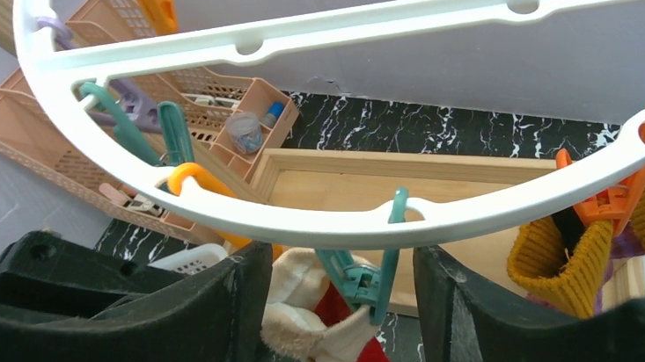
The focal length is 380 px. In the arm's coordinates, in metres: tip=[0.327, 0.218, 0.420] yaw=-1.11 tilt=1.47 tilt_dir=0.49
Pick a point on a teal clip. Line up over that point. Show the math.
Teal clip: pixel (363, 284)
Spot straight below the gripper: (342, 249)
Offset right in the image ≈ 0.006 m
Offset up in the image ≈ -0.012 m
Image right, in the arm's axes = (cos(yaw), sin(yaw)) = (cos(-1.11), sin(-1.11)) = (0.445, -0.896)
Image up, in the arm's axes = (-sin(yaw), cos(yaw)) = (0.896, 0.445)
Move = offset right × image right + offset up × image up = 0.006 × (0.445, -0.896) + (-0.012) × (0.896, 0.445) = (-0.008, -0.011) m
Goal = tip + move = (0.327, 0.218) + (-0.008, -0.011) = (0.319, 0.207) m
Length of the move = √((-0.008)² + (-0.011)²) = 0.014 m
Lined up already (within 0.02 m)? 0.014 < 0.02, so yes
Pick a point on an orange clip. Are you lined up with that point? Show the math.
Orange clip: pixel (610, 206)
Spot straight below the gripper: (342, 249)
Offset right in the image ≈ 0.105 m
Offset up in the image ≈ 0.011 m
Image right, in the arm's axes = (cos(yaw), sin(yaw)) = (cos(-1.11), sin(-1.11)) = (0.445, -0.896)
Image up, in the arm's axes = (-sin(yaw), cos(yaw)) = (0.896, 0.445)
Move = offset right × image right + offset up × image up = 0.105 × (0.445, -0.896) + 0.011 × (0.896, 0.445) = (0.057, -0.089) m
Goal = tip + move = (0.327, 0.218) + (0.057, -0.089) = (0.384, 0.129) m
Length of the move = √(0.057² + (-0.089)²) = 0.106 m
Lined up (within 0.02 m)? 0.106 ≥ 0.02, so no
